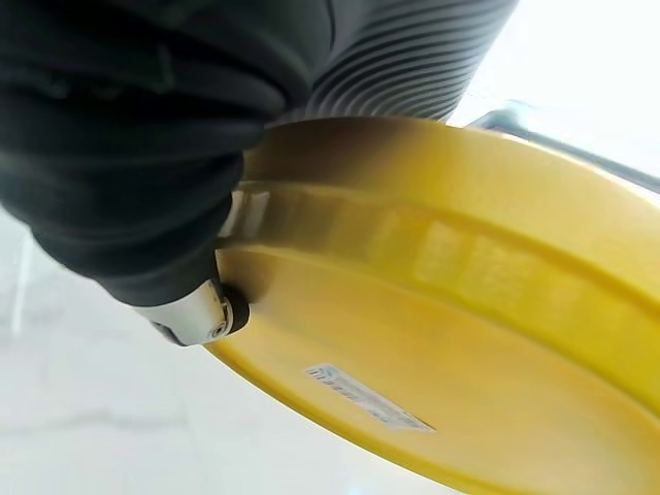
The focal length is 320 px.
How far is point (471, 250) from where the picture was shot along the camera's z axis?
0.199ft

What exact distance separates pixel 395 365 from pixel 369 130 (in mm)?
79

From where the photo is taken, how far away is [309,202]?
0.07 metres

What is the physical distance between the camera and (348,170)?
7.2 centimetres

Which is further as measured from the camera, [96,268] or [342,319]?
[342,319]

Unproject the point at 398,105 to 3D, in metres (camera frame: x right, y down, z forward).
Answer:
(0.023, -0.044, 0.090)

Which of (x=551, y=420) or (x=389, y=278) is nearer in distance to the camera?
(x=389, y=278)

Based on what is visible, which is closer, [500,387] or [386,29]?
[386,29]

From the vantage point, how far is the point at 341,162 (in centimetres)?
7.4

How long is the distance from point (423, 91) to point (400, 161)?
1.27 inches

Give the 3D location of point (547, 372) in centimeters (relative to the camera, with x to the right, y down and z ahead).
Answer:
(6.3, 3.0, 8.9)

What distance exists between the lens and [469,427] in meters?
0.14

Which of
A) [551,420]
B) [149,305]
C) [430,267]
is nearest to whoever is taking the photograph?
[430,267]

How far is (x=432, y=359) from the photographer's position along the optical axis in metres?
0.10

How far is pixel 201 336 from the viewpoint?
0.10 meters

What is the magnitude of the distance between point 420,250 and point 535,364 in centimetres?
5.5

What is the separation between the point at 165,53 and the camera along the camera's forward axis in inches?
1.71

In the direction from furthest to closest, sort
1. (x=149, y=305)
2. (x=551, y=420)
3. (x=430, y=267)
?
1. (x=551, y=420)
2. (x=149, y=305)
3. (x=430, y=267)

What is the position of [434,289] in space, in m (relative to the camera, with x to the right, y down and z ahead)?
(0.023, 0.005, 0.061)

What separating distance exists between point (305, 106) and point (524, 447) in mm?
148

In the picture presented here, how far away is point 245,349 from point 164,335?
71mm

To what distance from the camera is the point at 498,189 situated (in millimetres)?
65

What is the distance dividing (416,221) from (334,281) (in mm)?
30
